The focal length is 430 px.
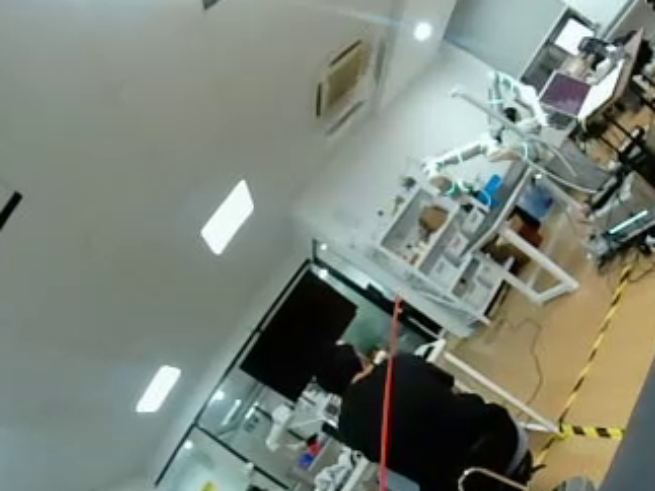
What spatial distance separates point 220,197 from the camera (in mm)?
3415

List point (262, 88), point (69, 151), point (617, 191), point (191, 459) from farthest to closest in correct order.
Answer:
point (191, 459) → point (262, 88) → point (617, 191) → point (69, 151)

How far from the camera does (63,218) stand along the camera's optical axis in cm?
195.4

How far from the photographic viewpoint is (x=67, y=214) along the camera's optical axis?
1.973 metres

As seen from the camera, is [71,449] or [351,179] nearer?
[71,449]

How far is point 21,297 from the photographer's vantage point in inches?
74.49

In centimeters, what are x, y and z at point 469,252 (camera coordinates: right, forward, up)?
(105.2, 308.5, -3.1)

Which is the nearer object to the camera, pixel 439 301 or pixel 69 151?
pixel 69 151

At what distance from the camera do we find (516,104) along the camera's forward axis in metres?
2.781

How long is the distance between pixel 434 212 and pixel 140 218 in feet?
10.279

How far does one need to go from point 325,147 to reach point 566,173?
110.91 inches

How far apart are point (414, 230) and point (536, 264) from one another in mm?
1464

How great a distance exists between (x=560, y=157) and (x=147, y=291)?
3072mm

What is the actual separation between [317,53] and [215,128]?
109.6 cm

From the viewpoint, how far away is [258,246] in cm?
476.5

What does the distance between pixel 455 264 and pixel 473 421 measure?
11.401ft

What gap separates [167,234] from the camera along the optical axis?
302.6 cm

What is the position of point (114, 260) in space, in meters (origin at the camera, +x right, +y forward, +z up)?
(-1.406, 2.589, -0.033)

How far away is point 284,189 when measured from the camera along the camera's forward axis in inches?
175.71

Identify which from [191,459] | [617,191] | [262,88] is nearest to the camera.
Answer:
[617,191]

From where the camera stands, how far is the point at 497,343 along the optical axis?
343.2 cm

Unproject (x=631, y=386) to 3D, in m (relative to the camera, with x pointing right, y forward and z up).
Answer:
(1.236, 1.349, -0.516)

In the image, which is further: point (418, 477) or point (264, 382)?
point (264, 382)
